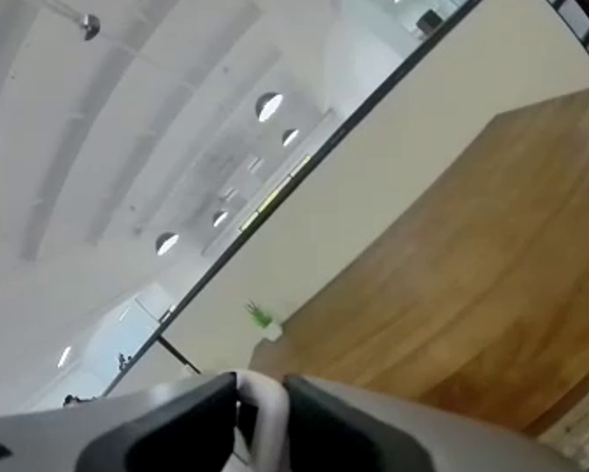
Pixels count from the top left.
- Depth to the spot at (323,27), please. I need it in metres. Tell me briefly.
- About 3.23 m.
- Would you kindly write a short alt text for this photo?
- A tilted view from a gripper shows a wooden tabletop with a small plant, a pale partition and a white ceiling with hanging lamps.
- How far away does the spot at (186,150) sit from the point where this was shot, in metres? Tell me briefly.
- Maybe 4.40 m.
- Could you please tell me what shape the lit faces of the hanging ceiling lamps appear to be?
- Round or oval
- Is it the plant @ (262,318) or the spot at (353,369) that's farther from the camera? Answer in a sentence.
- The plant @ (262,318) is the farther one.
- What is the distance between the camera and the spot at (228,107), in metres? Tell me briefly.
- About 4.44 m.
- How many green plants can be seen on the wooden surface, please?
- There is one green plant on the wooden surface.
